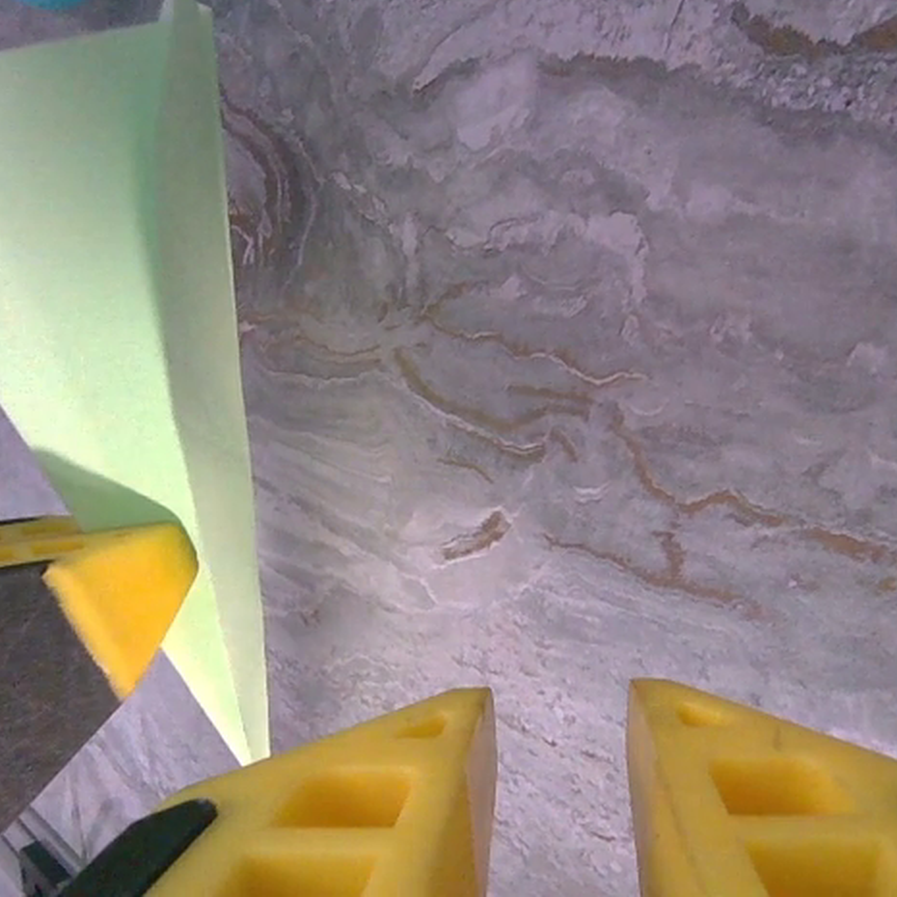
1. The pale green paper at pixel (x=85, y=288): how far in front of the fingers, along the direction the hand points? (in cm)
Depth-wise, along the approach, the pale green paper at pixel (x=85, y=288) lies in front of the fingers by 8.9 cm.
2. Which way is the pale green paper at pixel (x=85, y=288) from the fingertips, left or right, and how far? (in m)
Measured left/right from the fingertips, the pale green paper at pixel (x=85, y=288) sits 0.101 m left.
